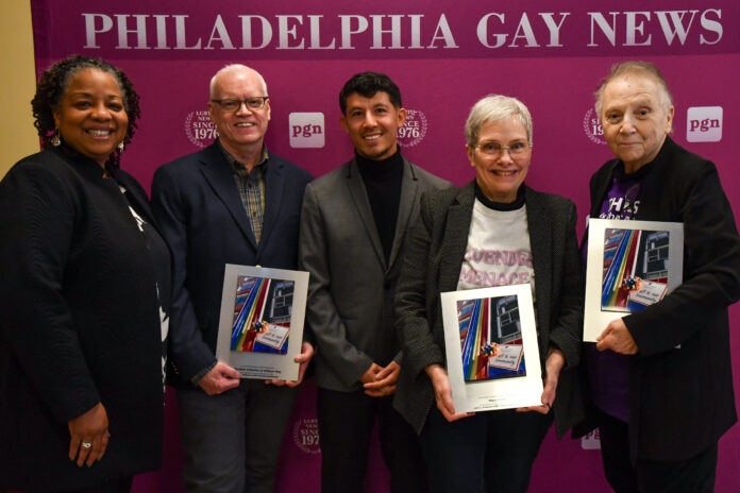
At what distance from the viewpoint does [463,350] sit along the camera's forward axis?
1.82m

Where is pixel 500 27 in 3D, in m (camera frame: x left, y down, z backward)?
(-0.62, -1.05, -2.70)

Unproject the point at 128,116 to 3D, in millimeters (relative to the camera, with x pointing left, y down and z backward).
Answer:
(844, -454, -1969)

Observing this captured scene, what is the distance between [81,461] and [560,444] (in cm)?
225

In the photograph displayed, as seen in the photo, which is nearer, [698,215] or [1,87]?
[698,215]

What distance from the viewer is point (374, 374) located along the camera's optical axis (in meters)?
2.21

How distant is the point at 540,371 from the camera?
181 cm

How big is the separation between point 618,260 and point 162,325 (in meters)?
1.55

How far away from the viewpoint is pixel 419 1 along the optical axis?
2688 mm

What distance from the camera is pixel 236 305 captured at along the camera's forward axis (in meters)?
2.19

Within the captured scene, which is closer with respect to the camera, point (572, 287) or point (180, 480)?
point (572, 287)

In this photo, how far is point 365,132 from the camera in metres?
2.29

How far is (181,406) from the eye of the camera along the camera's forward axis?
2.30 m

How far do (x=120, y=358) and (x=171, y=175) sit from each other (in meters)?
0.84

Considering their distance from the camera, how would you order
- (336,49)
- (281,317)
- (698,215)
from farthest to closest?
(336,49), (281,317), (698,215)

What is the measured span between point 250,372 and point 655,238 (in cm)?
155

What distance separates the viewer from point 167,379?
7.48 feet

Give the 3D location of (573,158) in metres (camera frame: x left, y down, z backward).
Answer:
(-1.00, -0.43, -2.77)

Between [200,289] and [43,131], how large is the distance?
0.80m

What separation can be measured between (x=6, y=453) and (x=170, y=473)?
1373 mm

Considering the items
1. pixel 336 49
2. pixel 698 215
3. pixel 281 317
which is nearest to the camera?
pixel 698 215

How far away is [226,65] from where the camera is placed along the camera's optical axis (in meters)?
2.69

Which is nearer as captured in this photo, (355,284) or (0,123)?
(355,284)
